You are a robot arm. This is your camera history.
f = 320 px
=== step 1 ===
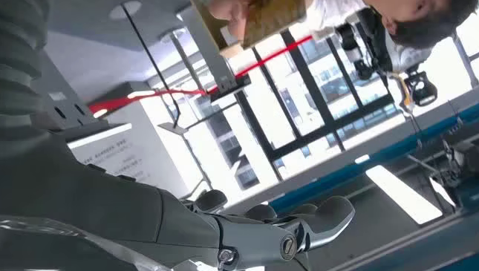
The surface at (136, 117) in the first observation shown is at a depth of 5.14 m.
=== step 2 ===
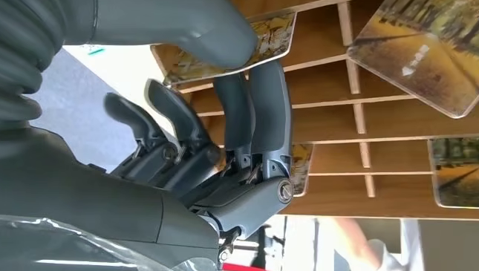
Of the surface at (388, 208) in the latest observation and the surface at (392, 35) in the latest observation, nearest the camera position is the surface at (392, 35) in the latest observation.
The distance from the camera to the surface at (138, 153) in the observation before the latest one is 5.14 m.
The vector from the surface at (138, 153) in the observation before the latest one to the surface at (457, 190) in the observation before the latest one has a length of 4.38 m.
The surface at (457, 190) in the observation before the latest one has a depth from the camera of 1.90 m.
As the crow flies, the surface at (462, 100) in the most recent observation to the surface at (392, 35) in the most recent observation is 0.04 m.
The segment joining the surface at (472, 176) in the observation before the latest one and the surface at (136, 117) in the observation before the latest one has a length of 4.49 m.
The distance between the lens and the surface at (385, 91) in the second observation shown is 0.15 m.
